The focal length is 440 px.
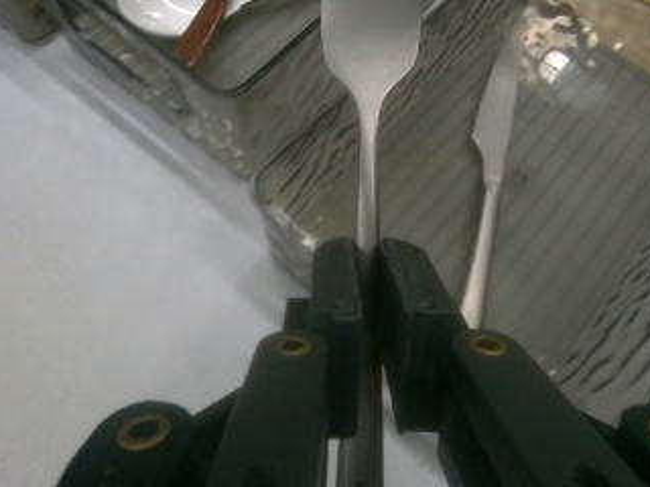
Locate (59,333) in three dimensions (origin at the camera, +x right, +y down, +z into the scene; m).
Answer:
(-0.129, 0.044, 0.213)

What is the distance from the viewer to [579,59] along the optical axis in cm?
28.0

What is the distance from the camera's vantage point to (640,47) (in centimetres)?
27.5

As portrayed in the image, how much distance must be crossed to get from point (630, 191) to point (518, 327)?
11.0 centimetres

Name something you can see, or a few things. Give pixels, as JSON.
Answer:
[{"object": "silver fork", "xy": [368, 61]}]

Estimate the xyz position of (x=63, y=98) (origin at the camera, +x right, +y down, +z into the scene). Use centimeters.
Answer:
(-15.2, -8.5, 25.6)

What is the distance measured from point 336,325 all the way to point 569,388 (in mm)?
172

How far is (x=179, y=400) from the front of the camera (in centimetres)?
20.6

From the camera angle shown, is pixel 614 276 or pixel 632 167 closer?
pixel 614 276

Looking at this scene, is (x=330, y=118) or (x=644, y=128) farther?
(x=644, y=128)

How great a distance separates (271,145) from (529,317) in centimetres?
16.0

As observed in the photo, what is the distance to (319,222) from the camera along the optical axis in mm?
235

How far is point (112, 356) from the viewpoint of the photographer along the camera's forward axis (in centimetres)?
21.1

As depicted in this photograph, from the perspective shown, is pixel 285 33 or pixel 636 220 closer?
pixel 636 220

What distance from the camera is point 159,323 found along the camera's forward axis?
21.7 cm

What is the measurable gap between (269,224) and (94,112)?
0.155 m

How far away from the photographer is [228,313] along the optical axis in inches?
8.66

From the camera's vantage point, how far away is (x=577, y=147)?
259 mm
